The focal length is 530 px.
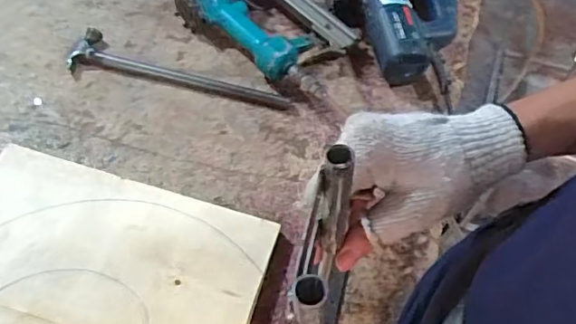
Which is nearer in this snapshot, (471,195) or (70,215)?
(471,195)

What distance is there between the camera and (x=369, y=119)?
333 mm

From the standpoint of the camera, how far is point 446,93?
68.3 centimetres

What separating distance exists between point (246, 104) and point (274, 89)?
4.3 centimetres

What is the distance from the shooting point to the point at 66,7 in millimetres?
769

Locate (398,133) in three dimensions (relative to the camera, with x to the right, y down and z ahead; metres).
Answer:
(0.067, -0.017, 0.326)

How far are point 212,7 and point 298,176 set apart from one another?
266mm

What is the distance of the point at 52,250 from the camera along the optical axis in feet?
1.811

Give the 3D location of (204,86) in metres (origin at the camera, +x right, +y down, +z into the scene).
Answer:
(-0.109, -0.098, 0.694)

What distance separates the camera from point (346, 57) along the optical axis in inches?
28.17

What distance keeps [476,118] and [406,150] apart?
5.7 centimetres

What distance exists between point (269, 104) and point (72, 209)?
0.867 ft

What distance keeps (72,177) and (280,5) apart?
0.374m

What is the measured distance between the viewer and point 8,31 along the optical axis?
29.39 inches

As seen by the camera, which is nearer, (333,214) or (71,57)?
(333,214)

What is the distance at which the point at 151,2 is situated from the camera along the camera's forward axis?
780mm

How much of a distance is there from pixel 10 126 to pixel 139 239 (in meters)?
0.247

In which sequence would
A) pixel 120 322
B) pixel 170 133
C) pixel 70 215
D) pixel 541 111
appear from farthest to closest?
pixel 170 133
pixel 70 215
pixel 120 322
pixel 541 111

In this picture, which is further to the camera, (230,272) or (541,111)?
(230,272)

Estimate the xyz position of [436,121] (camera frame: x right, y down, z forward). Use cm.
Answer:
(9.4, -2.5, 33.6)

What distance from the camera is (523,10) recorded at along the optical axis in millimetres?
1704

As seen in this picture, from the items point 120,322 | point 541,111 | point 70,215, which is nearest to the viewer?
point 541,111

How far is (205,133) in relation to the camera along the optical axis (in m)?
0.666
